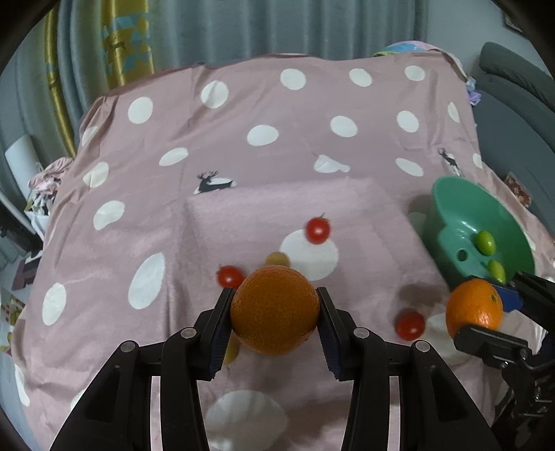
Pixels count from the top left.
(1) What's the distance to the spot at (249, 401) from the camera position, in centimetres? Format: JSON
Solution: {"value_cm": 14.2}
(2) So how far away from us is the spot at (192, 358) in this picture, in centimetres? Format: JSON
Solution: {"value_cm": 6.6}
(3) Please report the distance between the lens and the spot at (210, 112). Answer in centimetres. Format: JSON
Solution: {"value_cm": 43.1}
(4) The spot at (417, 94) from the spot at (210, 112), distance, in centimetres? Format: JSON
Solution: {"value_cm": 58.2}
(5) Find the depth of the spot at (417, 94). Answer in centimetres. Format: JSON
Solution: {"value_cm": 41.5}
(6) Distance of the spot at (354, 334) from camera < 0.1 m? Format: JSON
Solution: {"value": true}
